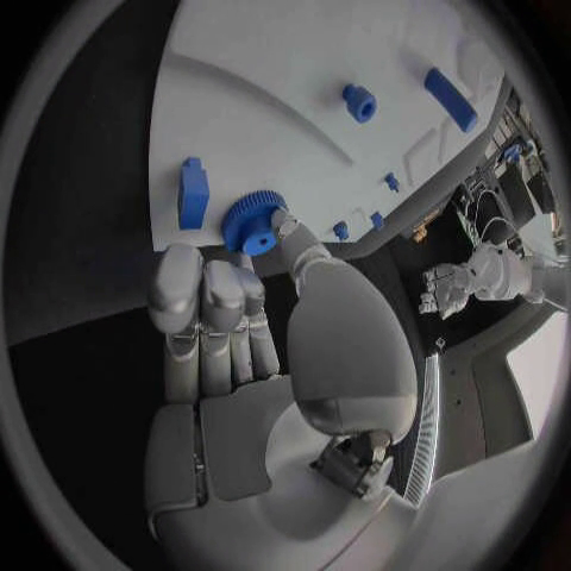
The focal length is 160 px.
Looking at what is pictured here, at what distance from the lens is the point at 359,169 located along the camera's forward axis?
13.1 cm

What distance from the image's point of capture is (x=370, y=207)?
221 mm

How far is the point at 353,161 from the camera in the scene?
11.7 centimetres

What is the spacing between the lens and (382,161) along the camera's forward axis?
0.423ft

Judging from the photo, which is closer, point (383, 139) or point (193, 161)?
point (193, 161)

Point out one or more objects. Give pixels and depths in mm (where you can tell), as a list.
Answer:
- board (275, 71)
- blue block (193, 194): 62 mm
- gear (251, 221): 117 mm

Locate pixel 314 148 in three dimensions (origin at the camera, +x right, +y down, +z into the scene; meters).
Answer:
(0.023, -0.077, 0.096)

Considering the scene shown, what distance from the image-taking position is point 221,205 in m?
0.11

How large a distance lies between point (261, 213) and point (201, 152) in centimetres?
5.6

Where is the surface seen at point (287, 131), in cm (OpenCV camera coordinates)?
(0.4, -7.3, 7.8)

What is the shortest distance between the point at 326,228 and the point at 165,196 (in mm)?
201

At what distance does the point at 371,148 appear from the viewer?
0.11 m

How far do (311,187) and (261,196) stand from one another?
1.98 inches

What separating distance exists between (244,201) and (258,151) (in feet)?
0.11

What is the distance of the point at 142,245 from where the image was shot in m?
0.10

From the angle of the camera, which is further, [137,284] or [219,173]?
[137,284]

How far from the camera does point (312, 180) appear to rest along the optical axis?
0.408 feet
